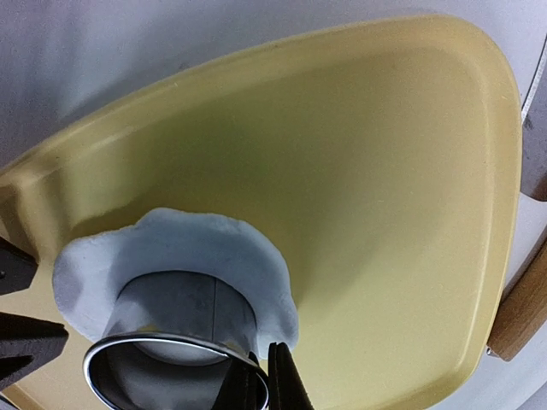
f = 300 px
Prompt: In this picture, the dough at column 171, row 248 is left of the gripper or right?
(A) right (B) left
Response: (B)

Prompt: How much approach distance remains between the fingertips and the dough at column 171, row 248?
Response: 0.3 inches

